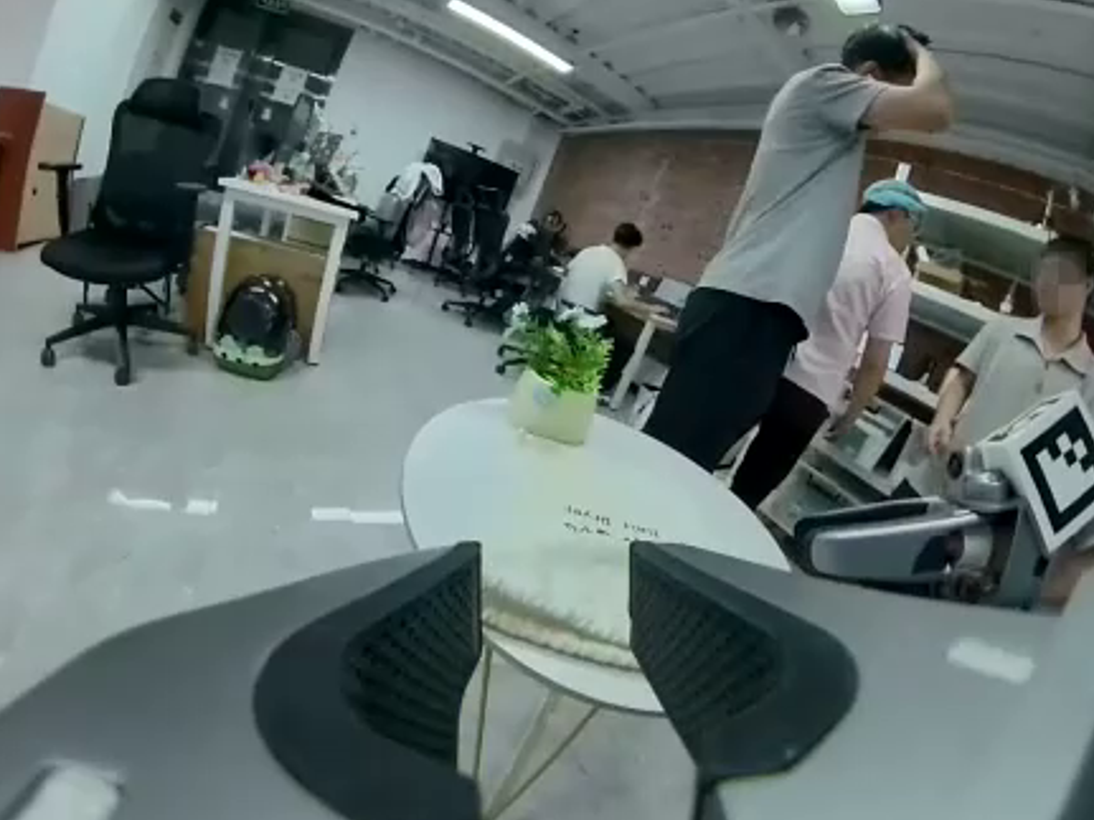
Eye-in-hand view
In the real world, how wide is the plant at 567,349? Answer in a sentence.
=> The width of the plant at 567,349 is 0.136 meters.
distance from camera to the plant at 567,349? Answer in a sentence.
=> The distance between the lens and the plant at 567,349 is 0.524 meters.
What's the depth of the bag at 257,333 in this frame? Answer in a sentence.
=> Seen from the camera, the bag at 257,333 lies at a depth of 1.363 meters.
